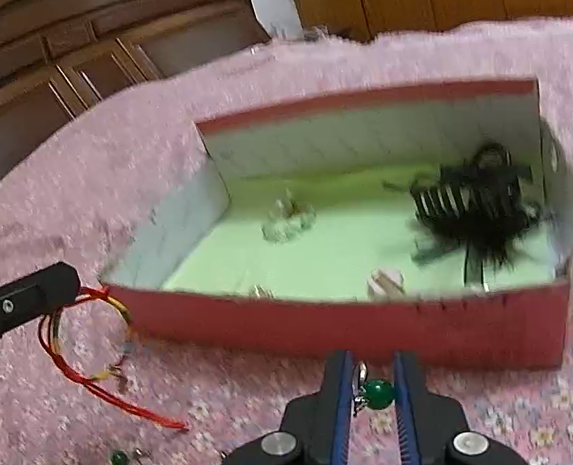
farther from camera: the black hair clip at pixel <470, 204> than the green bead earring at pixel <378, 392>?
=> Yep.
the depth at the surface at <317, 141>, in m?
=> ~0.328 m.
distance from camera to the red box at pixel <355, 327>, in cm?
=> ~18.4 cm.
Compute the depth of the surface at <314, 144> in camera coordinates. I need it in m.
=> ~0.330 m.
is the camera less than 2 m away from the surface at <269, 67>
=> Yep.
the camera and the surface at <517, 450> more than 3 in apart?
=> Yep.
